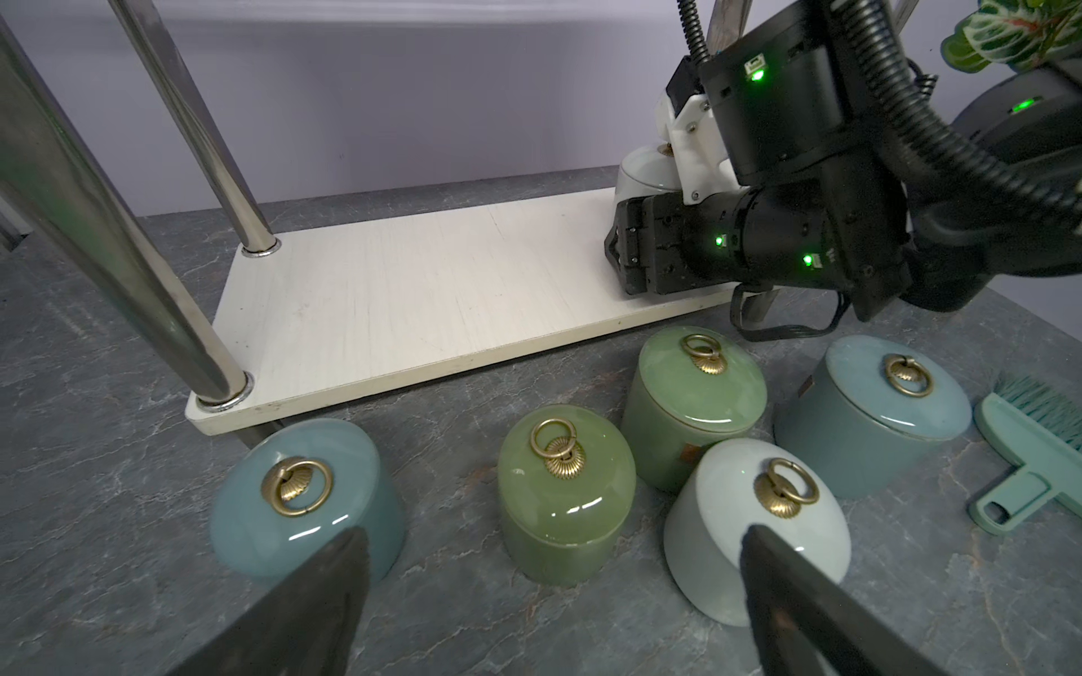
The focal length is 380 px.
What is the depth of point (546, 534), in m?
0.183
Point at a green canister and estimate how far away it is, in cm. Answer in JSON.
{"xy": [565, 470], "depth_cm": 19.0}
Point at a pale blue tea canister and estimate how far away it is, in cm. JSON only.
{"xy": [310, 484], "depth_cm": 18.1}
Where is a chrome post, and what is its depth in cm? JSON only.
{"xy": [200, 139], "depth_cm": 27.5}
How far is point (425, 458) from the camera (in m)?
0.285
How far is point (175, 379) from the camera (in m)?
0.322
